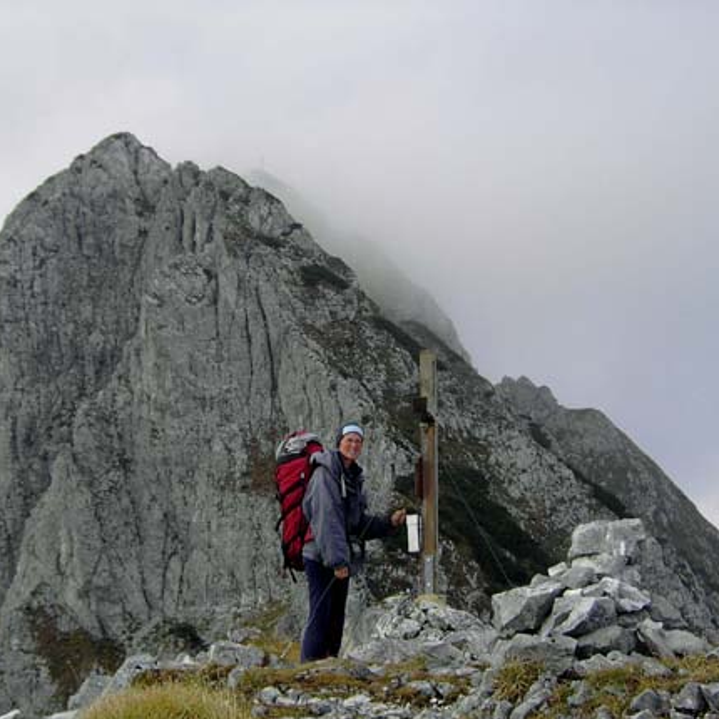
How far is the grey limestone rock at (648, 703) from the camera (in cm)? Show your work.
Edge pixels: (630, 702), (668, 703)
True span ≈ 26.8 cm
Span in the image = √((668 − 630)² + (703 − 702)²) = 38 px
Focal length ≈ 960 px
Depth = focal length × true span / span in the image = 960 × 26.8 / 38 = 677.1 cm
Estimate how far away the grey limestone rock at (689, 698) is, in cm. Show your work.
Edge pixels: (671, 701), (706, 701)
True span ≈ 24.2 cm
Span in the image = 706 − 671 = 35 px
Depth = focal length × true span / span in the image = 960 × 24.2 / 35 = 663.8 cm
